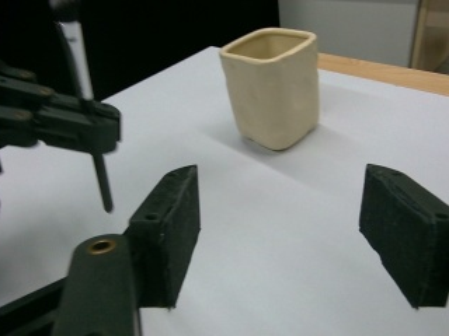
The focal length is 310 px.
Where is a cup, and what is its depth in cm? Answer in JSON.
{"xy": [272, 70], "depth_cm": 27.5}
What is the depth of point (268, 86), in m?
0.284
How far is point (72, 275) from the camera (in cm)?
6.0
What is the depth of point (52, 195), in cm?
35.3
